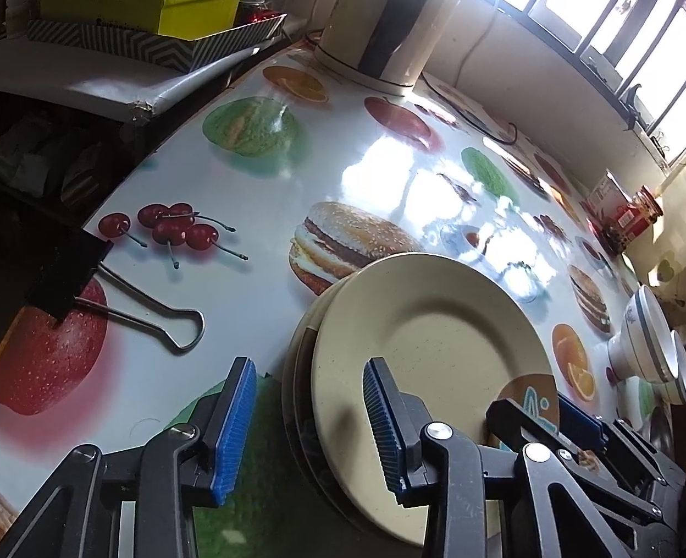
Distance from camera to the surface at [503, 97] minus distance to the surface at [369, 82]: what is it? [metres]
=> 0.201 m
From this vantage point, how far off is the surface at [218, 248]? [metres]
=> 0.172 m
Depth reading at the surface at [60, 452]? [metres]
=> 0.088 m
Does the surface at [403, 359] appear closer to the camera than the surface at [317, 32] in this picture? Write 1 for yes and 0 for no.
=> 1
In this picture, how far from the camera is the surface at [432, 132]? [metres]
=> 0.358 m
